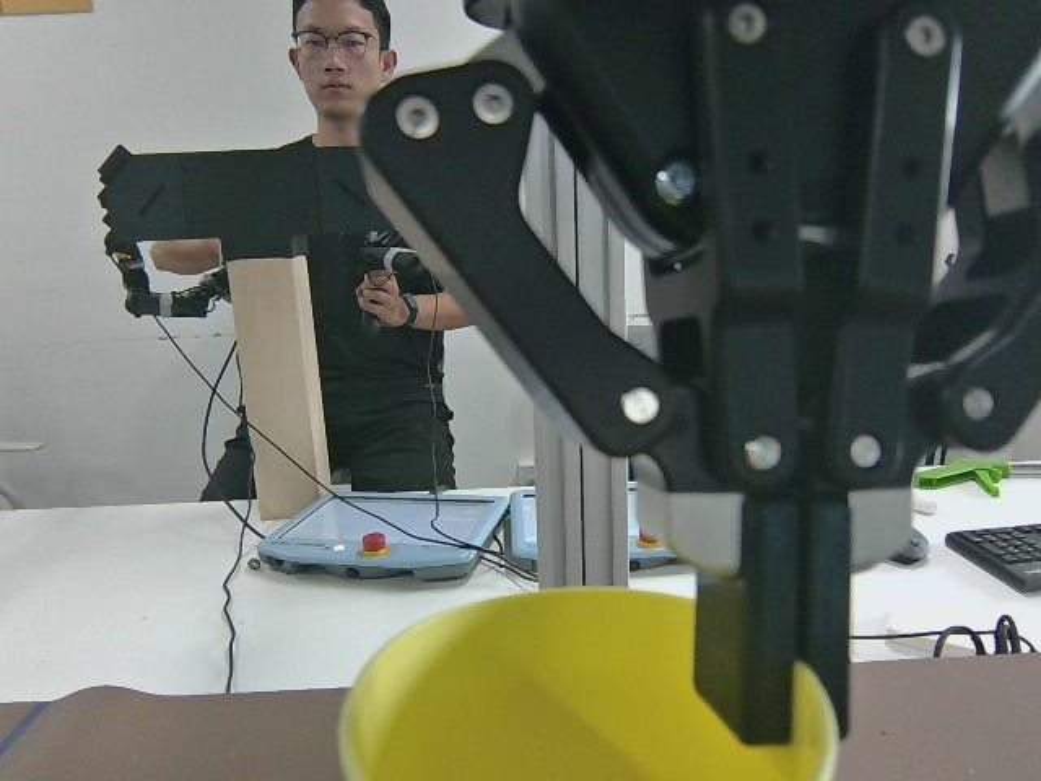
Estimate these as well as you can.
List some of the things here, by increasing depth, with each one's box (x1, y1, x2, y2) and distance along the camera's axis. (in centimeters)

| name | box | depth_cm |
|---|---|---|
| black computer mouse | [890, 527, 930, 566] | 93.4 |
| blue tablet device | [259, 491, 509, 581] | 102.8 |
| wooden board | [228, 255, 330, 521] | 110.7 |
| green plastic clamp | [916, 459, 1010, 498] | 118.2 |

